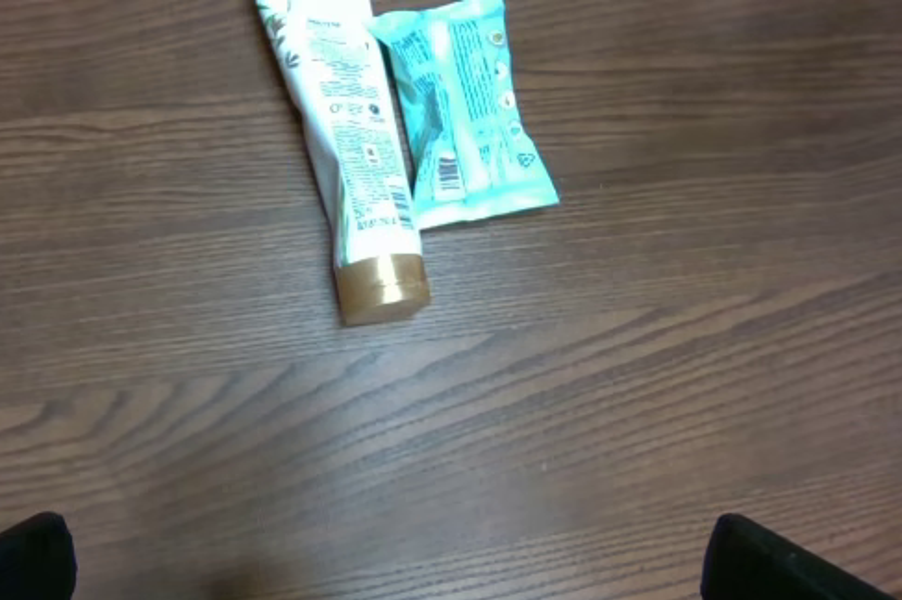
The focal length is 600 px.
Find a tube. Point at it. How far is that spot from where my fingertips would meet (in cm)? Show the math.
Where the fingertips would meet: pixel (372, 547), depth ≈ 9.5 cm
Tube: pixel (325, 45), depth ≈ 33.0 cm
Forward = object depth - fingertip depth = 33.0 - 9.5 = 23.5 cm
Right of the fingertips ≈ -2.9 cm
Down from the fingertips ≈ -19.3 cm
Straight-line distance = √(forward² + right² + down²) = √(23.5² + (-2.9)² + (-19.3)²) = 30.5 cm
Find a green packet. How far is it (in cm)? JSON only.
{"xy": [484, 178], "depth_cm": 34.1}
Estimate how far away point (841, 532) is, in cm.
37.0
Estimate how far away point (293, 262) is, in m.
0.348
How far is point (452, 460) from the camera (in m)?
0.348
